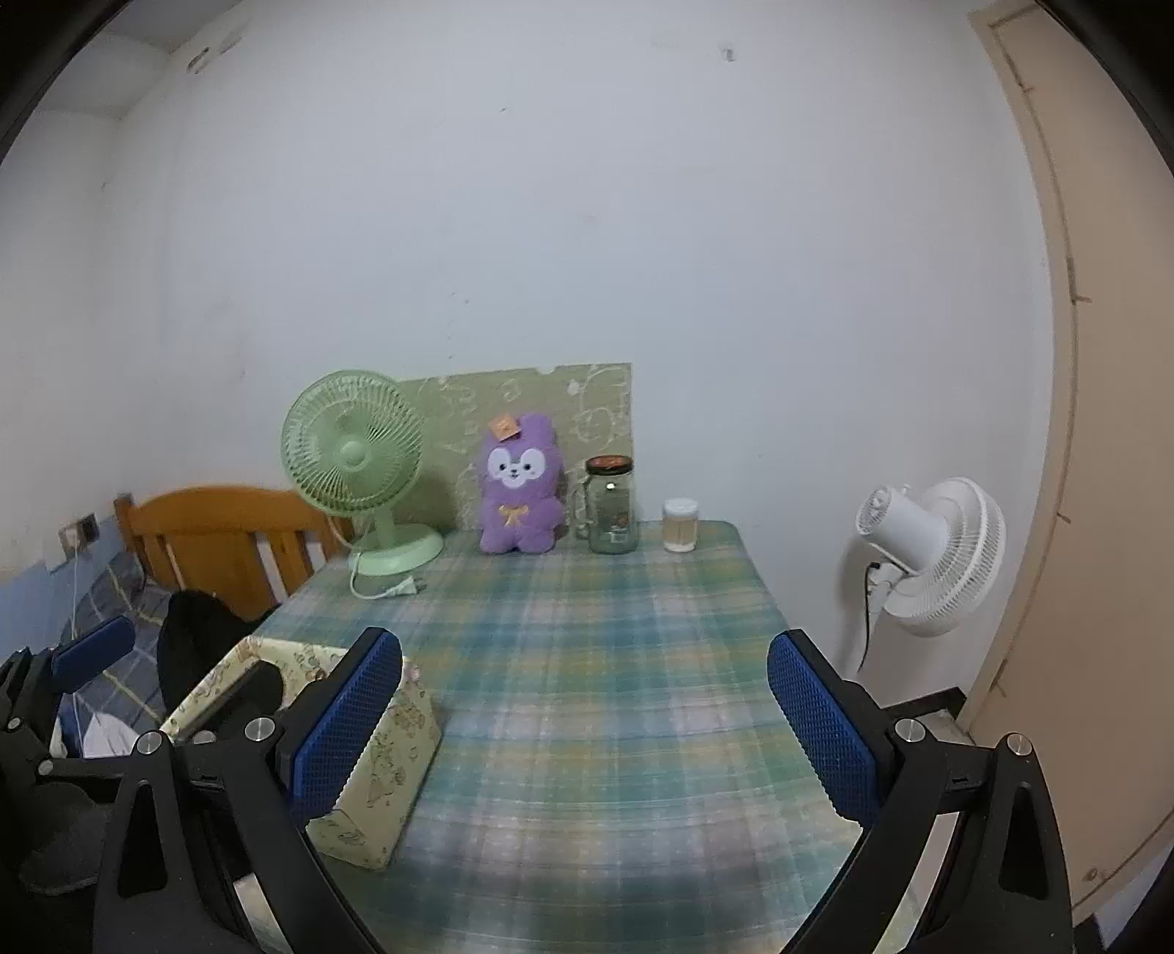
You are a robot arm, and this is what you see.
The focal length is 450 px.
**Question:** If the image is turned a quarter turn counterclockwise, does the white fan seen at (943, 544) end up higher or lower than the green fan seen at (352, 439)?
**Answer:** Higher

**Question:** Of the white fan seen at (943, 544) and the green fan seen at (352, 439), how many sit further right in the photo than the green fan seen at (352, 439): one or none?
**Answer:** One

